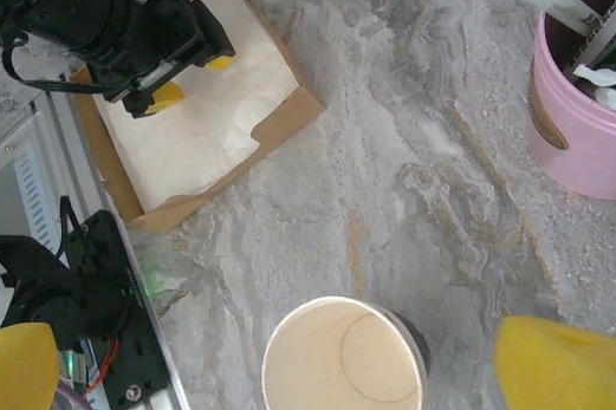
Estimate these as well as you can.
Which one, the paper cup at <344, 370> or the pink cup at <591, 148>, is closer to the gripper's fingertips?
[A] the pink cup
[B] the paper cup
Answer: A
Seen from the camera, does the cardboard box at <302, 106> appear closer or farther than the pink cup at <591, 148>?
[A] farther
[B] closer
Answer: A
Which direction, right or left, gets the cardboard box at <302, 106> over to the pink cup at <591, 148>?
[A] left
[B] right
Answer: B
Quick one: in the image, is the paper cup at <344, 370> down or up from the cardboard box at <302, 106>?
[A] down
[B] up
Answer: A
